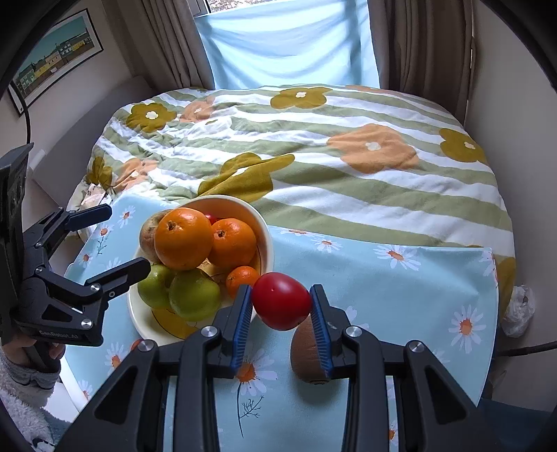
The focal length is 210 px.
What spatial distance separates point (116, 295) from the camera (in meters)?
0.109

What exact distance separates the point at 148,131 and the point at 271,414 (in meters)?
1.265

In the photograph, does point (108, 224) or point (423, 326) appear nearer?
point (423, 326)

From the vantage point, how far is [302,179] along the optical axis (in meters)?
0.536

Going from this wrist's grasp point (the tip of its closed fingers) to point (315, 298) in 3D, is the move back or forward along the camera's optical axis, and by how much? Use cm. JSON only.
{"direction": "back", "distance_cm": 2.6}

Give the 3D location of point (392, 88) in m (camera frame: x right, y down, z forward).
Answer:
(0.650, -0.858, 0.871)

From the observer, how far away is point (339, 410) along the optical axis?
145 mm

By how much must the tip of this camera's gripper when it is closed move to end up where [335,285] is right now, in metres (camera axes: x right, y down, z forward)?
(0.057, 0.013, 0.085)

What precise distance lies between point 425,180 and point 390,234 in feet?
0.707

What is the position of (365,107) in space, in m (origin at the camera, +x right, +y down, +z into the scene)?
(0.342, -0.521, 0.690)

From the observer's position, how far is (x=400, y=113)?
25.53 inches

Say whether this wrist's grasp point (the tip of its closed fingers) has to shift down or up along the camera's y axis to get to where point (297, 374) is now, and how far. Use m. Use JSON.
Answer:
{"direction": "down", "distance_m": 0.081}

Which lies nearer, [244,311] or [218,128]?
[244,311]

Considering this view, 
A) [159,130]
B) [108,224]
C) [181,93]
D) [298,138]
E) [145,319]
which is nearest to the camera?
[145,319]

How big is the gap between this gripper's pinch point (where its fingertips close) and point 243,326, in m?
0.049

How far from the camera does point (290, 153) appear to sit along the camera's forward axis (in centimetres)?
63.7

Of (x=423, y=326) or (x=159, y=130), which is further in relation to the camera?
(x=159, y=130)

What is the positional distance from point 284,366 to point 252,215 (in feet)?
0.540

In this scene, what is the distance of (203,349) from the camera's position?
0.063 metres

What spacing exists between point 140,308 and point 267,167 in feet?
1.541

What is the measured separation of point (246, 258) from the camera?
8.55 inches

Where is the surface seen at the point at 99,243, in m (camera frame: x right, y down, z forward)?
(-0.383, 0.013, 0.336)

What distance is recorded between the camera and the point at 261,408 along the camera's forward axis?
15.9cm

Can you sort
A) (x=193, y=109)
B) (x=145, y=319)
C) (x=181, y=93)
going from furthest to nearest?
(x=181, y=93) → (x=193, y=109) → (x=145, y=319)

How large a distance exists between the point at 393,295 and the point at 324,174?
0.404m

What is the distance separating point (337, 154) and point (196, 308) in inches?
21.62

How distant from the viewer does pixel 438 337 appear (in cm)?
15.6
